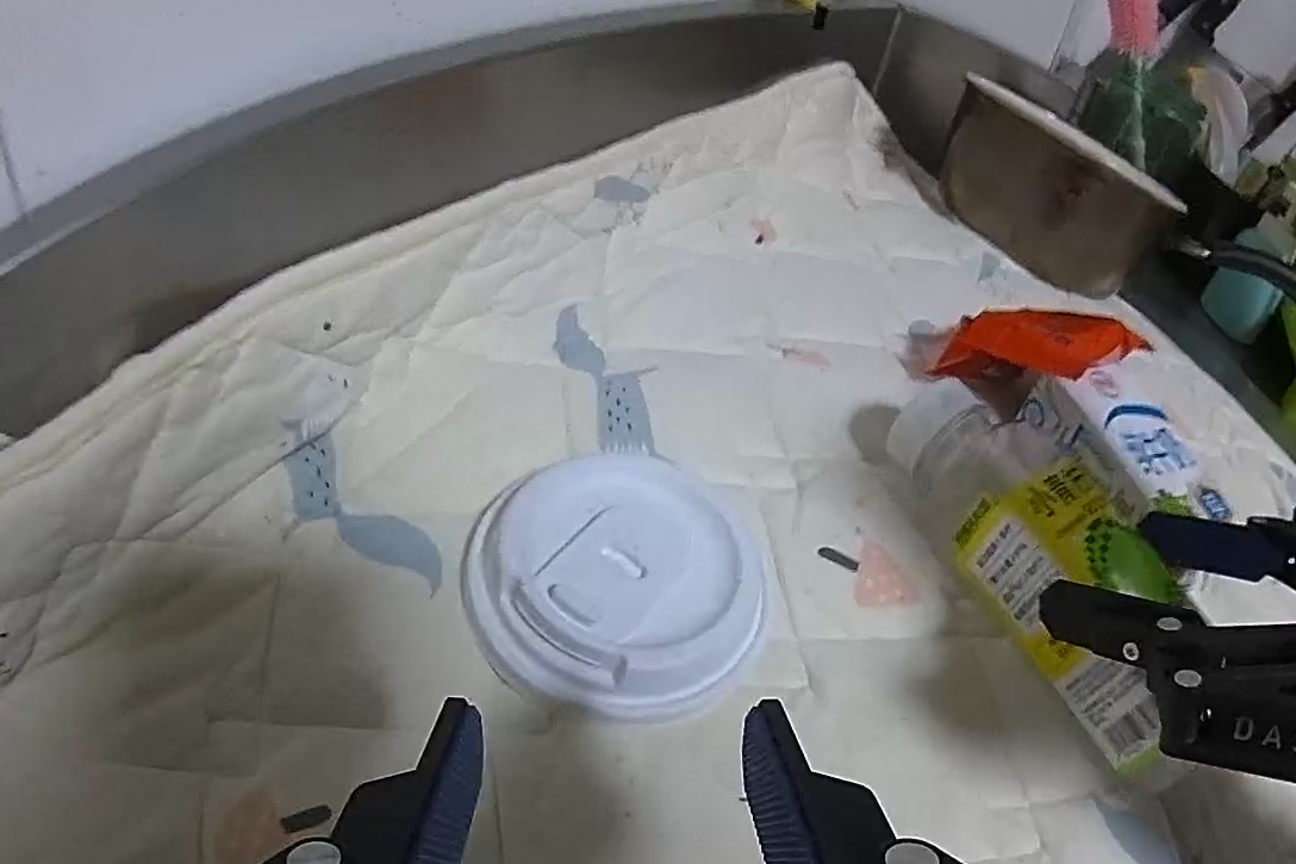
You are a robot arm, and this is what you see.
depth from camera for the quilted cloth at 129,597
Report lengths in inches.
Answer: 7.2
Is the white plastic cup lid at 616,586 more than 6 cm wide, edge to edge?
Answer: Yes.
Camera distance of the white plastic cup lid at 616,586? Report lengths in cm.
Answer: 20.4
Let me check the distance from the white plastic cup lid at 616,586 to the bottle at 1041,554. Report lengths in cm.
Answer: 13.4
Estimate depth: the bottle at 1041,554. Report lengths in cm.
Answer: 20.3
